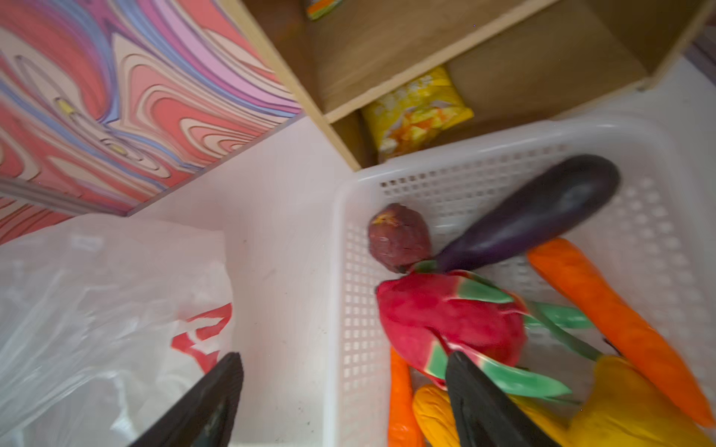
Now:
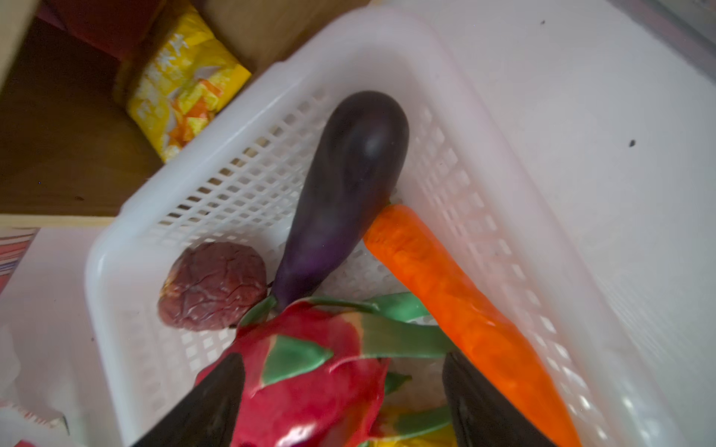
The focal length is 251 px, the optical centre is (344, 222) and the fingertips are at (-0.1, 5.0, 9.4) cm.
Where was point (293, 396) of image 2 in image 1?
[476, 314]
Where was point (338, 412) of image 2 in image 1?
[501, 341]
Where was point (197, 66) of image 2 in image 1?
[434, 98]
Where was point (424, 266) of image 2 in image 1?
[593, 281]
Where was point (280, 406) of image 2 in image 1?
[465, 315]
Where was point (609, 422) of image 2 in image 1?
out of view
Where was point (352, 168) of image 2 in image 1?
[565, 197]
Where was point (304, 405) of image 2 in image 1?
[482, 323]
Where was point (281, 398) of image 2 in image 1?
[467, 311]
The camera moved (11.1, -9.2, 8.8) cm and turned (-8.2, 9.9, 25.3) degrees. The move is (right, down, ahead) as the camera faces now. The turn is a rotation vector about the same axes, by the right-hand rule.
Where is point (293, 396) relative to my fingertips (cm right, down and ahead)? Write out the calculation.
Match in image 1: (476, 314)
Lens distortion: small
Without the rotation = (476, 314) rotated by (8.2, -9.9, -25.3) degrees = (439, 222)
Disparity in y = 222 - 396 = -174 px
Pixels from centre = 222 - 222 = 0 px
Depth = (focal length * move down - pixels from centre * move ahead) / disparity = (251 * (-9.2) - 0 * 8.8) / (-174) = (-2309.2 - 0) / (-174) = -2309.2 / (-174) = 13.3 cm
Right of the camera: about -2.7 cm
Down from the camera: about 8.7 cm
From the fingertips = (right, down, depth) - fingertips = (-2.7, 8.7, 13.3) - (-0.1, 5.0, 9.4) = (-2.6, 3.7, 3.9) cm
Between the fingers? no
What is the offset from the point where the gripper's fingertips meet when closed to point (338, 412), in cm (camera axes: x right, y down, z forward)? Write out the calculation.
Match in image 1: (501, 341)
Lens distortion: small
Without the rotation = (501, 341) rotated by (8.2, -9.9, -25.3) degrees = (466, 233)
Disparity in y = 233 - 412 = -179 px
Pixels from centre = 233 - 222 = 11 px
Depth = (focal length * move down - pixels from centre * move ahead) / disparity = (251 * (-9.2) - 11 * 8.8) / (-179) = (-2309.2 - 96.8) / (-179) = -2406 / (-179) = 13.4 cm
Right of the camera: about -0.3 cm
Down from the camera: about 9.5 cm
From the fingertips = (right, down, depth) - fingertips = (-0.3, 9.5, 13.4) - (-0.1, 5.0, 9.4) = (-0.2, 4.5, 4.0) cm
Between the fingers? no
